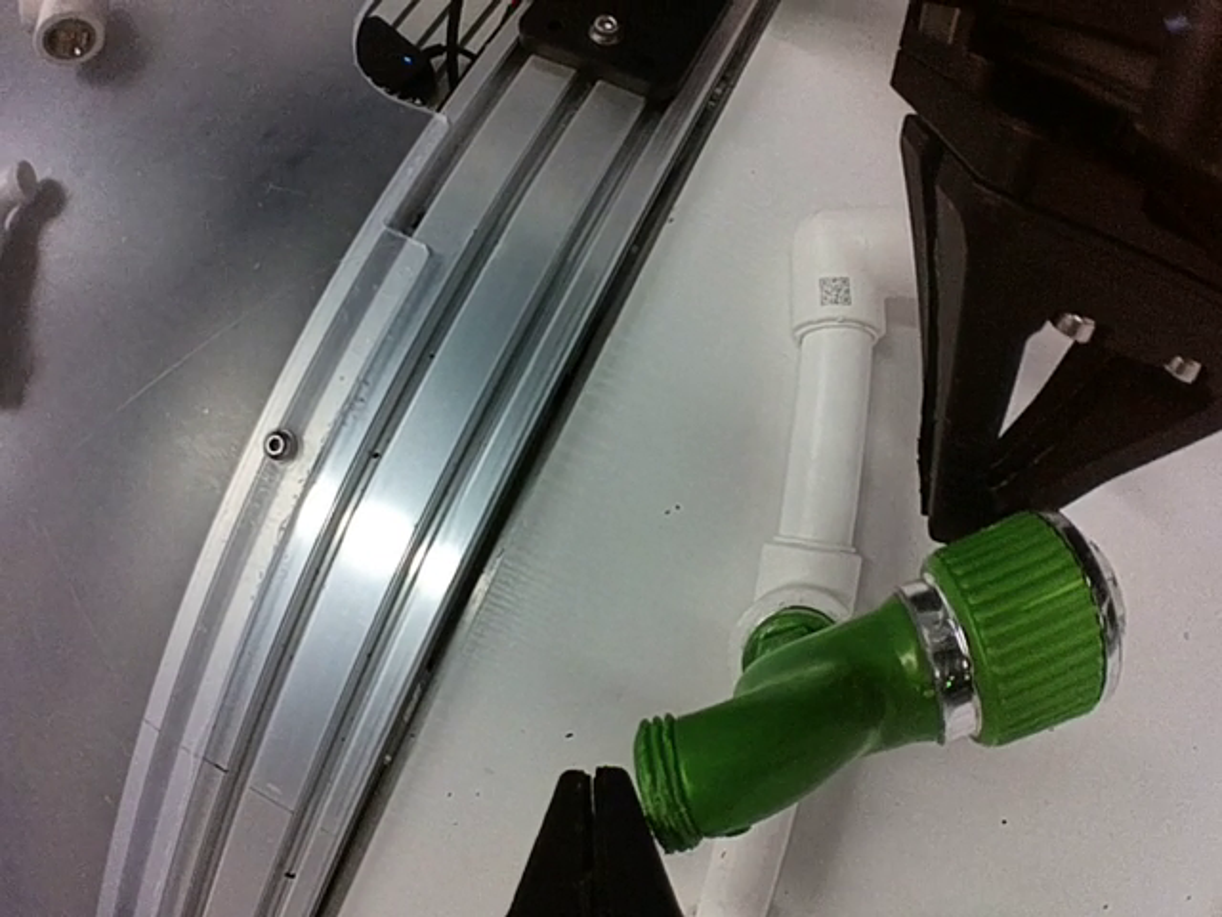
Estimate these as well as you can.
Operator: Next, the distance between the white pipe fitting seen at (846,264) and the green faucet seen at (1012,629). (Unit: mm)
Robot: 155 mm
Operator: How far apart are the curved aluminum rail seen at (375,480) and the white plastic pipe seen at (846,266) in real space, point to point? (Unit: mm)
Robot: 172 mm
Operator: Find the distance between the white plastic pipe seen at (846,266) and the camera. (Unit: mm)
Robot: 202 mm
